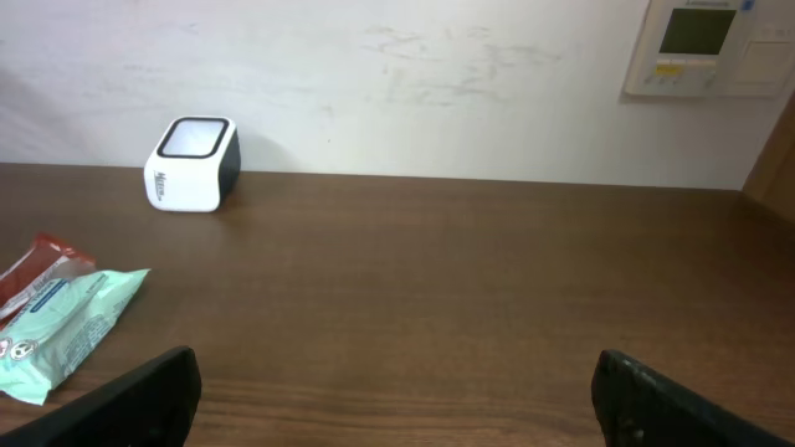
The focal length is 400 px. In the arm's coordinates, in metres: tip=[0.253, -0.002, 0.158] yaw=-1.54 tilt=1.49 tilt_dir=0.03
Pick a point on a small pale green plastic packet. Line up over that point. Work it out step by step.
Small pale green plastic packet: pixel (56, 330)
Going straight down, the gripper lands: below the picture
Gap right in the picture: about -0.228 m
Gap up in the picture: about 0.135 m
Picture right, in the arm's axes = (cos(yaw), sin(yaw)) = (cos(-1.54), sin(-1.54)) = (0.031, -1.000)
Picture up, in the arm's axes = (-sin(yaw), cos(yaw)) = (1.000, 0.031)
Move = gap right * picture right + gap up * picture up = -0.228 * (0.031, -1.000) + 0.135 * (1.000, 0.031) = (0.128, 0.232) m
Goal = tip + move = (0.253, -0.002) + (0.128, 0.232) = (0.381, 0.230) m
Distance to move = sqrt(0.128^2 + 0.232^2) = 0.265 m
Lined up before moving (within 0.02 m)? 0.265 >= 0.02, so no
